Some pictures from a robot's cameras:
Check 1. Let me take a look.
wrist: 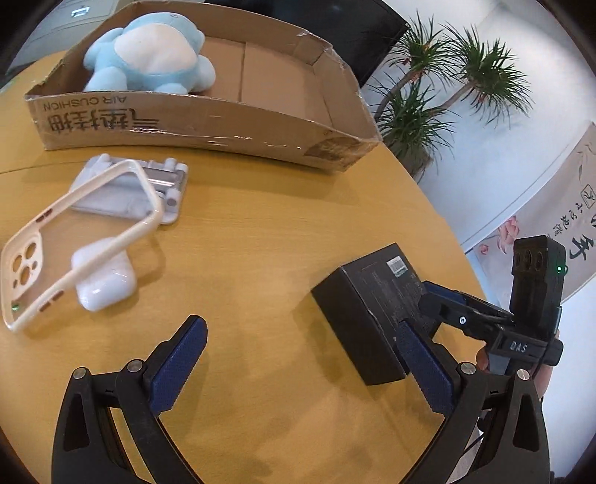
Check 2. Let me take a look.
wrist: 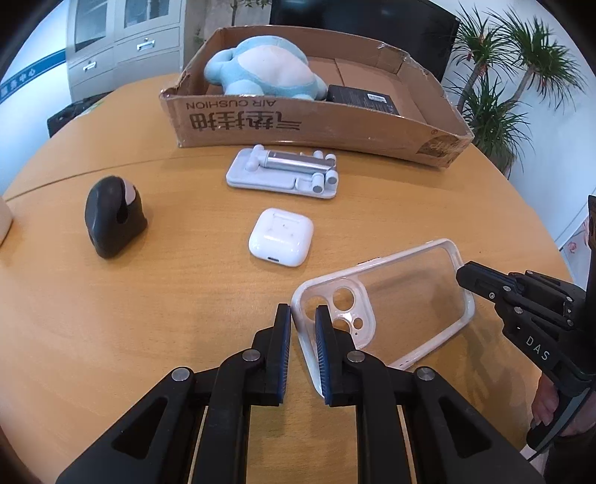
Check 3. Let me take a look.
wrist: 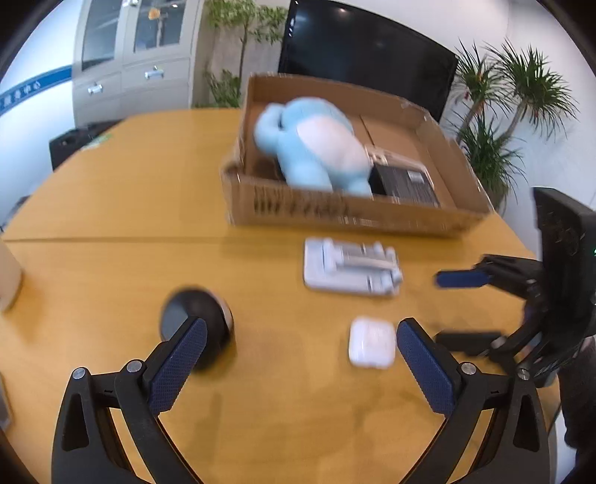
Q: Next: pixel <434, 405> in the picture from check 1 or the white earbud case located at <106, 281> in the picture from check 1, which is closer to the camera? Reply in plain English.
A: Looks like pixel <434, 405> in the picture from check 1.
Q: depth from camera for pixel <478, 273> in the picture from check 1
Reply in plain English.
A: Somewhere near 54.7 inches.
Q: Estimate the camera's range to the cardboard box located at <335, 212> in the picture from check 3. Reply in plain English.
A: It's roughly 10.1 inches from the lens.
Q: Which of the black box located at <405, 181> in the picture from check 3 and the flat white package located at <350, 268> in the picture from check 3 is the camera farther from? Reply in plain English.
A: the black box
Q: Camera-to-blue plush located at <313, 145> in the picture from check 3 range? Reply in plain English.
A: I'd estimate 9.4 inches.
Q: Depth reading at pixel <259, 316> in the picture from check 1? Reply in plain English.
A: Depth: 6.4 inches.
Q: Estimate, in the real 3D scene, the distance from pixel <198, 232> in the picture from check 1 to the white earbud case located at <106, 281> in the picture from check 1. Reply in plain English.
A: 3.4 inches or so.
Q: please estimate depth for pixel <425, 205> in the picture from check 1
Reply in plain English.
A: Close to 21.3 inches.
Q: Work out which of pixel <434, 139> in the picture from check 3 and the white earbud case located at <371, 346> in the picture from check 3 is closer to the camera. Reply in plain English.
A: Closer: the white earbud case located at <371, 346> in the picture from check 3
